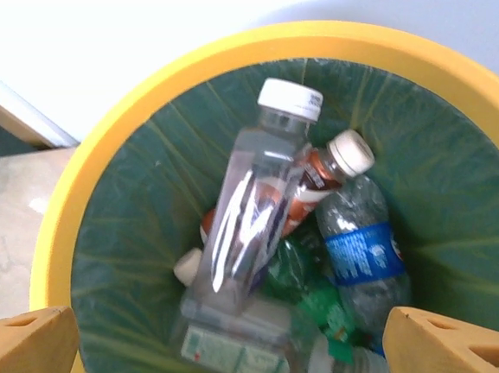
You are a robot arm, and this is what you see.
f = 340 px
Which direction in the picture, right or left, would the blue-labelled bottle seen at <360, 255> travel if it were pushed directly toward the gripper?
Left.
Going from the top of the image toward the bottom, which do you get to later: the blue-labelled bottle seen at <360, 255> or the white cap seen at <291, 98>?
The blue-labelled bottle.
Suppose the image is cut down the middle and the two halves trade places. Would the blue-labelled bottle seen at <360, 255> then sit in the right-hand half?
No.
